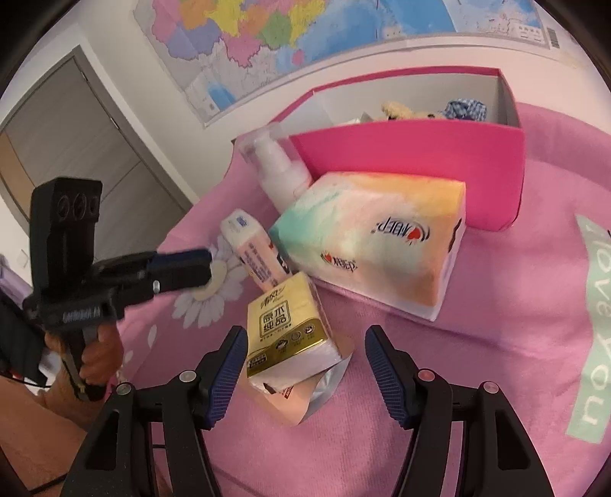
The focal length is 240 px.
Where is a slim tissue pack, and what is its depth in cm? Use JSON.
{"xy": [254, 255], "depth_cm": 15.6}
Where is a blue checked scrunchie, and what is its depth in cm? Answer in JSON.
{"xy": [466, 109], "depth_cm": 15.2}
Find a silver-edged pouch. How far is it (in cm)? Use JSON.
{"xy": [325, 389], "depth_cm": 13.0}
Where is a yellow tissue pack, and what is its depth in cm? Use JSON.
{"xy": [286, 332], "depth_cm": 11.7}
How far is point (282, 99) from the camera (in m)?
0.408
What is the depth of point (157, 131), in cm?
92.4
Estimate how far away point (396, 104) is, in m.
0.169
